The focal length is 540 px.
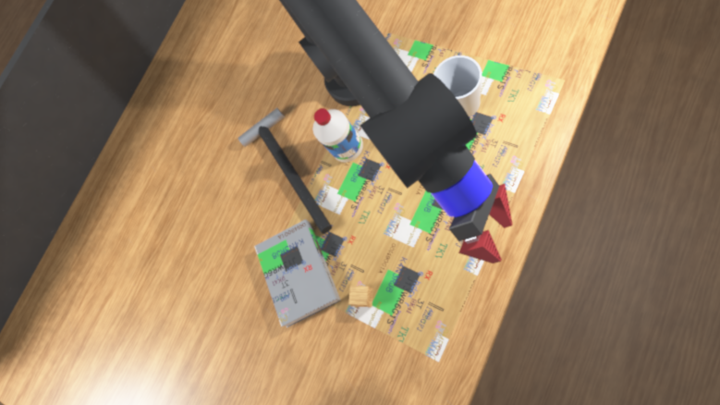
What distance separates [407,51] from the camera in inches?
45.19

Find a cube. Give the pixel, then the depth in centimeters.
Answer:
[360,296], 98.2 centimeters

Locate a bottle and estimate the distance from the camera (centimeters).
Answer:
(336,134), 101.0 centimeters

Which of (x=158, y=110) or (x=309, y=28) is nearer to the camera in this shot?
(x=309, y=28)

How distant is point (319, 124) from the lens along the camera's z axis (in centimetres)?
99.3

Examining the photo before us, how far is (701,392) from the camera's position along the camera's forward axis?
132.7 centimetres

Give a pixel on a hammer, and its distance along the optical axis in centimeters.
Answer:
[286,165], 112.5 centimeters

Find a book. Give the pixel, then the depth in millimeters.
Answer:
(297, 274), 1045 millimeters

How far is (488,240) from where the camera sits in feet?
2.175

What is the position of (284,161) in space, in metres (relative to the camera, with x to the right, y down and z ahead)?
(-0.160, -0.087, 1.130)

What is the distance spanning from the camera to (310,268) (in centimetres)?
104.0

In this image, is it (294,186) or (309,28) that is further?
(294,186)

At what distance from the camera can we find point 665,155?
151.4 centimetres

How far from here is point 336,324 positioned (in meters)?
1.017

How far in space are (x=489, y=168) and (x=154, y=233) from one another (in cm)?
74.4

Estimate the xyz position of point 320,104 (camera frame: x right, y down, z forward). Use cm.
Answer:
(-8.7, -21.5, 117.5)

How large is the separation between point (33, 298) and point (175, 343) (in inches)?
16.27

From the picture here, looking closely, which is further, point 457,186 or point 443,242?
point 443,242

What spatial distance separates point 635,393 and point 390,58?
118.8 centimetres

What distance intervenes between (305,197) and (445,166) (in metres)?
0.501

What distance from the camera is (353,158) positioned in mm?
1105
